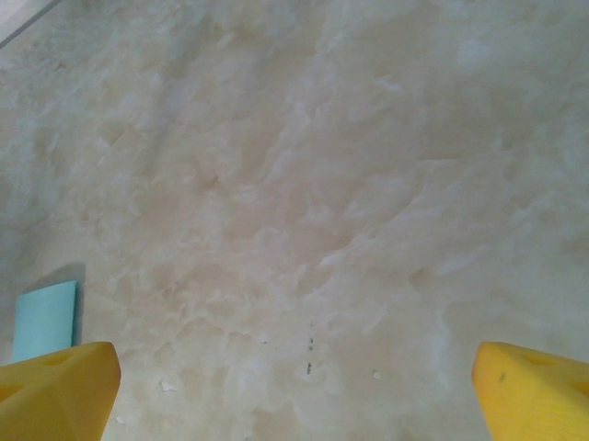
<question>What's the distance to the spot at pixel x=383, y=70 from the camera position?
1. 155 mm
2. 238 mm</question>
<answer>2.</answer>
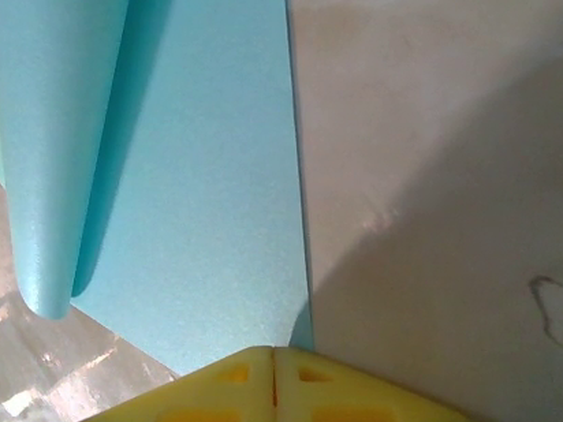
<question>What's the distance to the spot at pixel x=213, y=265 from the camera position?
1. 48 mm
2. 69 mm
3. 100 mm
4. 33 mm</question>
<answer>3.</answer>
